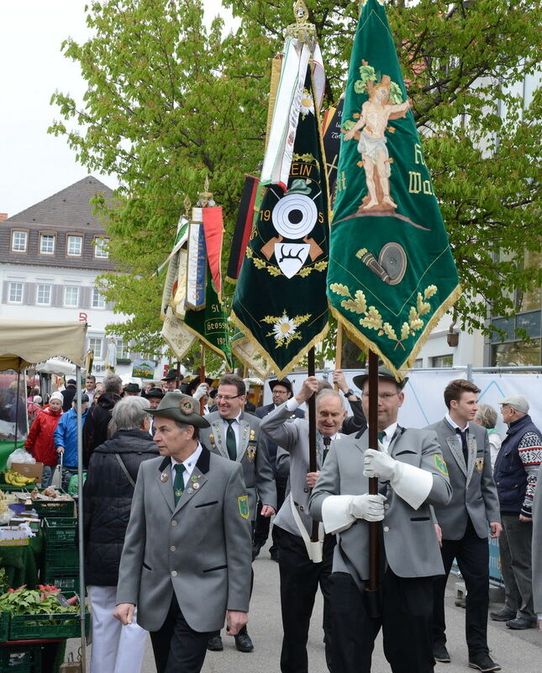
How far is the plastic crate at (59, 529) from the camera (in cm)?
836.7
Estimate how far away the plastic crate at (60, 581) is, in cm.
828.9
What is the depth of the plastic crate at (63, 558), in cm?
830.5
